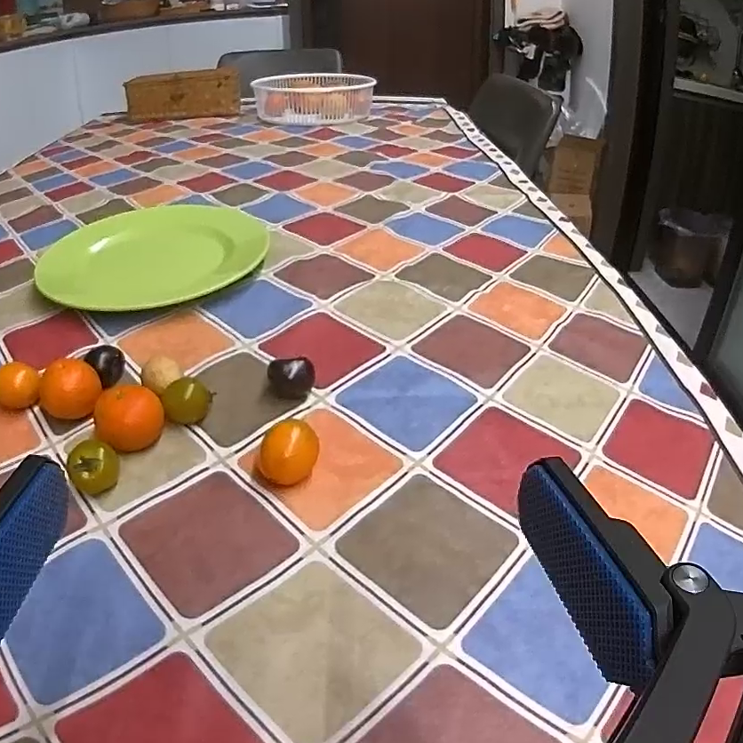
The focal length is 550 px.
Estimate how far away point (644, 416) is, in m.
0.29
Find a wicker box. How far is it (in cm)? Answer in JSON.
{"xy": [203, 91], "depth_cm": 112.2}
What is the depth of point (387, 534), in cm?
24.0
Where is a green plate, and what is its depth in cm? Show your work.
Location: (163, 255)
Edge pixels: (35, 279), (268, 237)
Size in the image = √((268 − 35)² + (279 − 237)²) = 237 px
Physical size ≈ 21.5 cm
Distance from the camera = focal length × physical size ÷ size in the image = 550 × 21.5 ÷ 237 = 49.9 cm
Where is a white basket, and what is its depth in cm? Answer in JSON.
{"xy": [297, 99], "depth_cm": 98.4}
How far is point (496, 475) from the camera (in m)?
0.27
